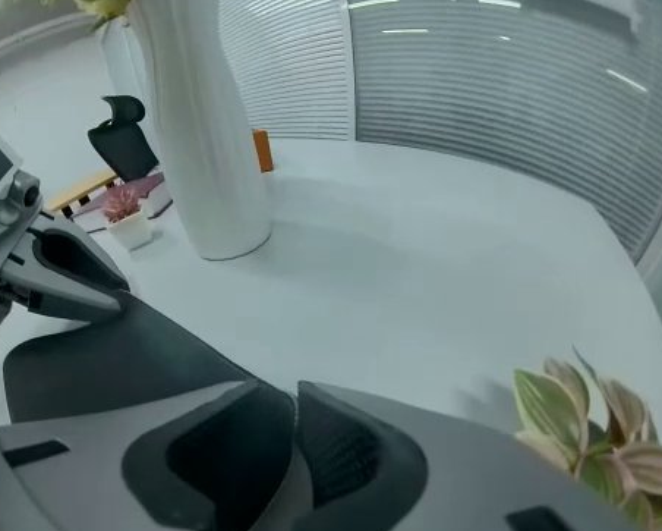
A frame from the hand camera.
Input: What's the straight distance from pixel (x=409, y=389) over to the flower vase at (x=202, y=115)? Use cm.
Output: Roughly 23.0 centimeters.
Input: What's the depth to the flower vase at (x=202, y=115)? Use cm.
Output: I'd estimate 12.8 centimeters.
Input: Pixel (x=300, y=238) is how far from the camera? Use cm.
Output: 23.5 centimeters or so.
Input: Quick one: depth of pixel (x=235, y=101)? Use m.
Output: Approximately 0.145 meters.
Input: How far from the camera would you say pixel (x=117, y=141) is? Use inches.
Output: 26.0 inches, roughly.
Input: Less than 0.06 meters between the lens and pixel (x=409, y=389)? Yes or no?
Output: no
